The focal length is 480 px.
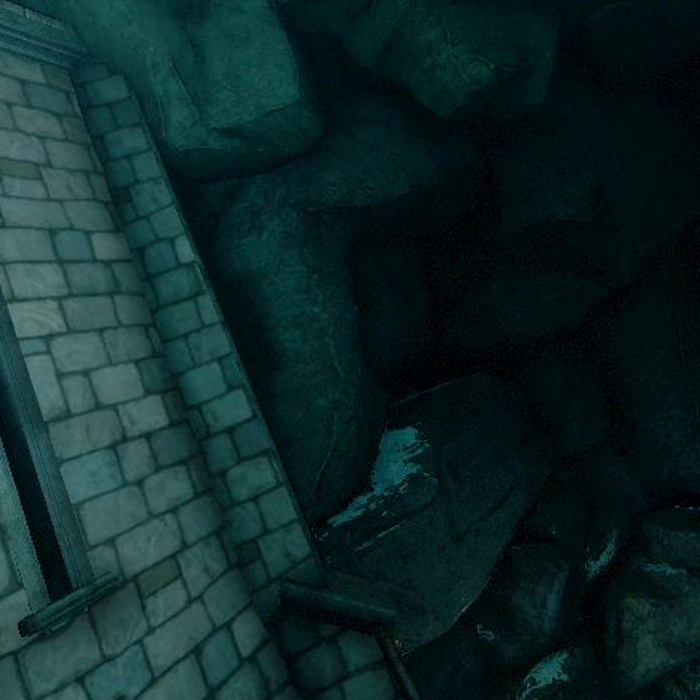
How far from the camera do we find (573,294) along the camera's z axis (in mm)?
9464

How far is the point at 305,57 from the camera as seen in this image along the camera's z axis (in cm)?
539

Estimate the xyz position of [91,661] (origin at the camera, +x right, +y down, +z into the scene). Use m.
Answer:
(-1.69, 2.03, 3.34)

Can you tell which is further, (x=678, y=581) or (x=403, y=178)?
(x=678, y=581)

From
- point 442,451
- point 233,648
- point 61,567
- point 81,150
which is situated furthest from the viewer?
point 442,451

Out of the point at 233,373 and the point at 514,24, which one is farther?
the point at 514,24

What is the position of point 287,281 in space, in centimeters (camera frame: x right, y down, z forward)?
(-77, -87, 588)

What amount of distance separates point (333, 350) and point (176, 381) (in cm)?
192

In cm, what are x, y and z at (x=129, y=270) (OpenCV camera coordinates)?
(-213, -78, 463)

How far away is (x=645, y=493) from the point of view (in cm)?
1040

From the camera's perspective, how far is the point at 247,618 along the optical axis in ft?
13.8

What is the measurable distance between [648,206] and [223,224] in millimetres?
7866

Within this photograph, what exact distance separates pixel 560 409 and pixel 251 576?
804 centimetres

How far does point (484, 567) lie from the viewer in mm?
8513

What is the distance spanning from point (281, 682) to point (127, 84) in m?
5.96

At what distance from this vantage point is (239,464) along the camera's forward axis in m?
4.48

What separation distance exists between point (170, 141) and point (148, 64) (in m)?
0.77

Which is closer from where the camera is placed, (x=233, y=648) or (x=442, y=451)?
(x=233, y=648)

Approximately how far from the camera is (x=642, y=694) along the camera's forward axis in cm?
950

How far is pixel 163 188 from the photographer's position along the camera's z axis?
4.85 meters

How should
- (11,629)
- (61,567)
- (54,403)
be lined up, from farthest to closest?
(54,403), (61,567), (11,629)

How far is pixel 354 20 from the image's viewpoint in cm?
549

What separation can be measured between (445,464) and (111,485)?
5.80 metres
